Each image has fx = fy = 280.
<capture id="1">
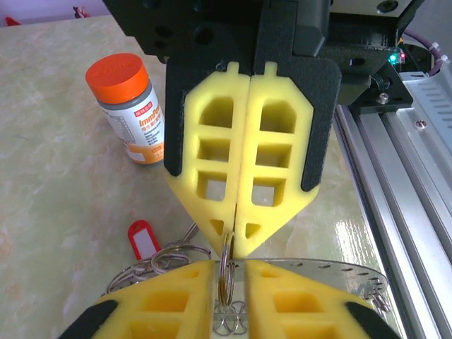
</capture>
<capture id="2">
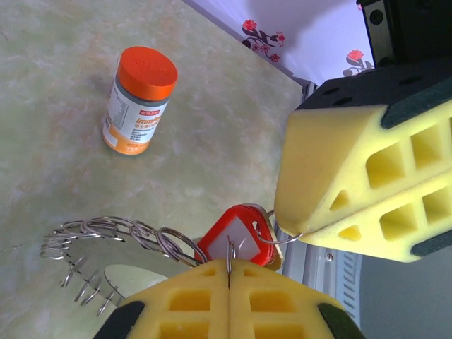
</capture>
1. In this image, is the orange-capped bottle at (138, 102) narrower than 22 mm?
no
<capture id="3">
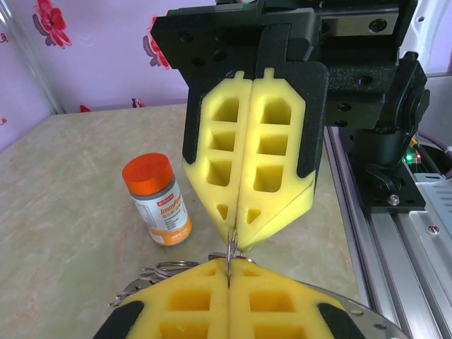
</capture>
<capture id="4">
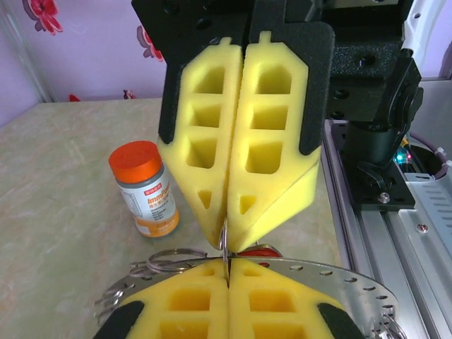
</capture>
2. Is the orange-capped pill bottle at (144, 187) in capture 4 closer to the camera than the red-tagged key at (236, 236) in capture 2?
no
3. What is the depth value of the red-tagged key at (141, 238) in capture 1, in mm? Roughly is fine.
approximately 256 mm
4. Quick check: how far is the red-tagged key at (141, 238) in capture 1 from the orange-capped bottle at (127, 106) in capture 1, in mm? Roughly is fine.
approximately 121 mm
